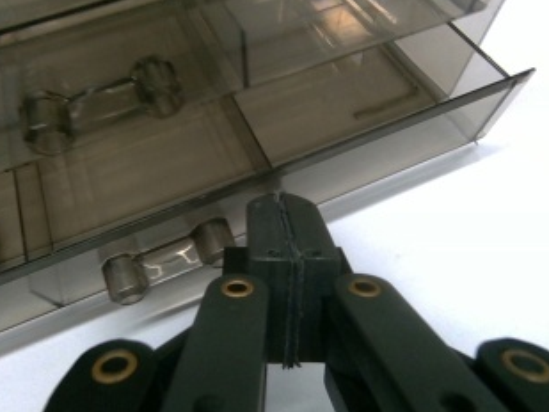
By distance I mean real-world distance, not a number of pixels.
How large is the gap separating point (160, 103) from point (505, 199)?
116 millimetres

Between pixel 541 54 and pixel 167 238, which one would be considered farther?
pixel 541 54

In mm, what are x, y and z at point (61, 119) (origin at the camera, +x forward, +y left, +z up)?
(78, 45, 18)

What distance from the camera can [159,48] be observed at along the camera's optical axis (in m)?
0.082

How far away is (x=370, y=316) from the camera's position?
0.064 m

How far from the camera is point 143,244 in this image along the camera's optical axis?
0.086m

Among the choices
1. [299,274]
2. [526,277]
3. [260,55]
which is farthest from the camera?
[526,277]

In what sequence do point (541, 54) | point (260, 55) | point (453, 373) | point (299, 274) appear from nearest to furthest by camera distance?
point (453, 373)
point (299, 274)
point (260, 55)
point (541, 54)

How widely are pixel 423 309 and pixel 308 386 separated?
0.135 ft

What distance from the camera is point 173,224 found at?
0.283 feet

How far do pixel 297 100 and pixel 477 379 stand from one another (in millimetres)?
110

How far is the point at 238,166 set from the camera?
0.131 m

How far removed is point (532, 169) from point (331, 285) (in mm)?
106

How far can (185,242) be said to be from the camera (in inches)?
3.54

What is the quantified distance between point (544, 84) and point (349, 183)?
0.315 feet

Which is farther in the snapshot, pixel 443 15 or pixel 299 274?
pixel 443 15

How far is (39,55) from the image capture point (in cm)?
7.1

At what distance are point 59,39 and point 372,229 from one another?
101 millimetres

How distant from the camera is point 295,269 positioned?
0.074 metres

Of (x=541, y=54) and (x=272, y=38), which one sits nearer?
(x=272, y=38)

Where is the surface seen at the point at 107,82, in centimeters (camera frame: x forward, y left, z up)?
(8.2, 3.7, 2.7)

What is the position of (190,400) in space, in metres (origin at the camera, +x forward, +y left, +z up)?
(0.047, 0.010, -0.024)

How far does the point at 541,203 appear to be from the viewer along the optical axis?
0.135 metres
